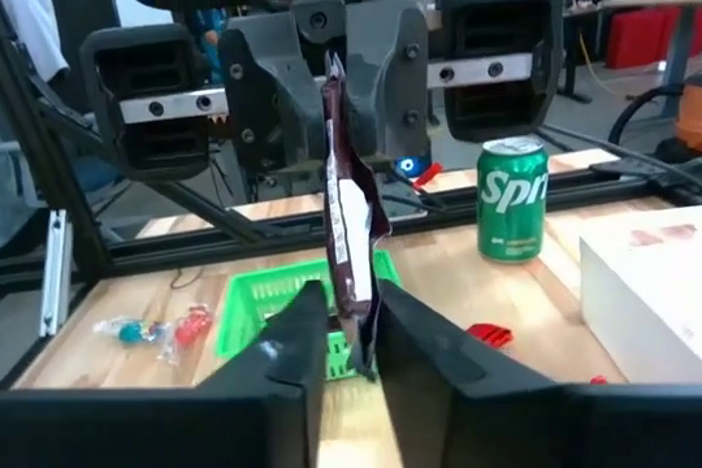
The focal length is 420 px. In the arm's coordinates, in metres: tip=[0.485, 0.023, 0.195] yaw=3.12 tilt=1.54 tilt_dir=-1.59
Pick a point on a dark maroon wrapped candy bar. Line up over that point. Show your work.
Dark maroon wrapped candy bar: pixel (345, 221)
Spot straight below the gripper: (357, 301)
Gap right in the picture ≈ 0.000 m
Gap up in the picture ≈ 0.003 m
Picture right, in the arm's axes = (cos(yaw), sin(yaw)) = (cos(3.12), sin(3.12)) = (-1.000, 0.022)
Picture up, in the arm's axes = (-sin(yaw), cos(yaw)) = (-0.022, -1.000)
Move = gap right * picture right + gap up * picture up = 0.000 * (-1.000, 0.022) + 0.003 * (-0.022, -1.000) = (0.000, -0.003) m
Goal = tip + move = (0.485, 0.023) + (0.000, -0.003) = (0.485, 0.020) m
Length of the move = sqrt(0.000^2 + (-0.003)^2) = 0.003 m
Lined up before moving (within 0.02 m)? 0.003 < 0.02, so yes
